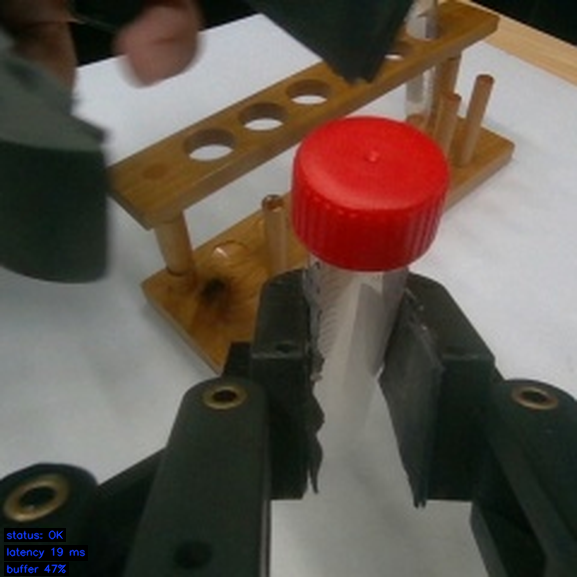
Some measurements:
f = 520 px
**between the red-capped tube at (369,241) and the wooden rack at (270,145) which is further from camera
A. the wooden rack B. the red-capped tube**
A.

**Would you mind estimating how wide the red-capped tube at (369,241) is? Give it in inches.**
0.7 inches

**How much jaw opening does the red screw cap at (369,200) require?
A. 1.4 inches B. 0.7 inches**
B.

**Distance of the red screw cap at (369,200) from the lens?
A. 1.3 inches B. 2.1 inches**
B.

